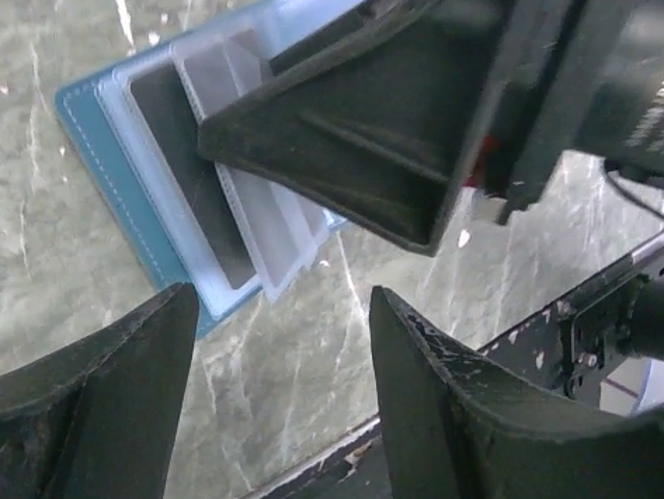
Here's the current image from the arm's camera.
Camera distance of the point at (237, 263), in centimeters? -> 21.1 cm
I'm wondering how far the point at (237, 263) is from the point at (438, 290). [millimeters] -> 142 mm
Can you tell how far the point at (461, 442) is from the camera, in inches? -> 2.9 in
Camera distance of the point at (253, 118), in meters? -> 0.159 m
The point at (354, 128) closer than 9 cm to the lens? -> Nope
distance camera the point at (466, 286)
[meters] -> 0.330 m
